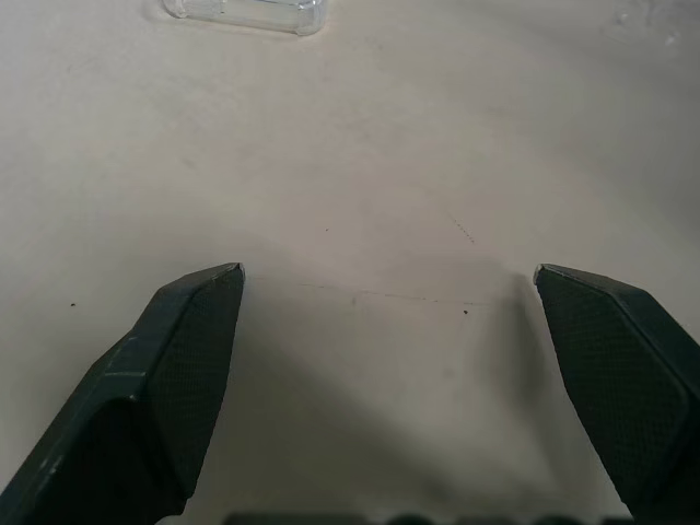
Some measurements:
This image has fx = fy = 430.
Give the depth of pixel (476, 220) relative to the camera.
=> 11.8 centimeters
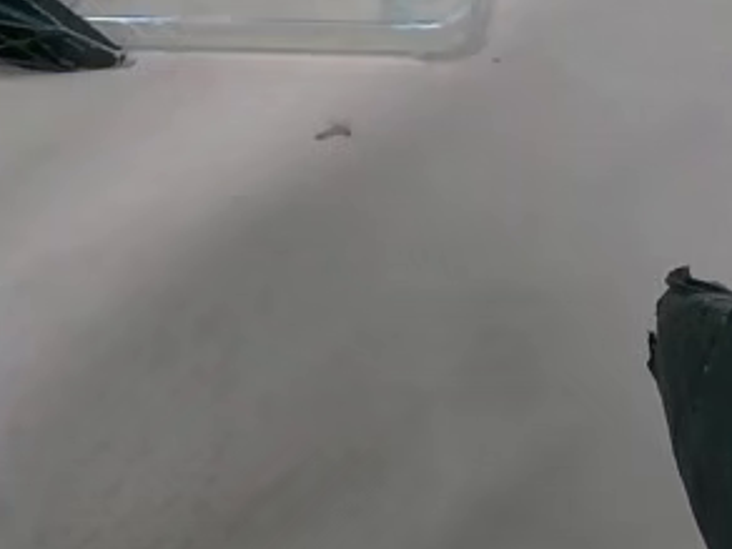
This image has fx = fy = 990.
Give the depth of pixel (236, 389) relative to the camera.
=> 18.4 centimeters
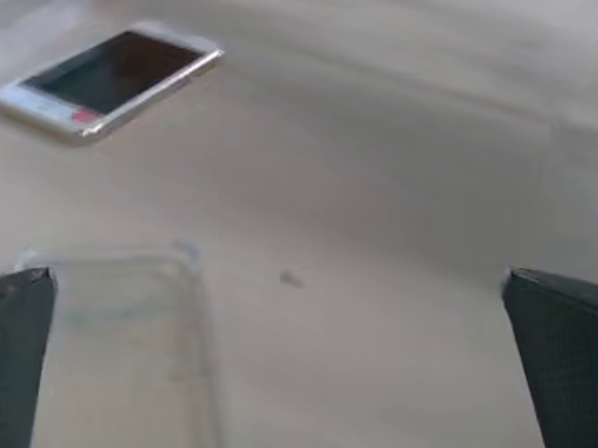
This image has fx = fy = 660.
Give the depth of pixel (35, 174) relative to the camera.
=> 24.1 centimeters
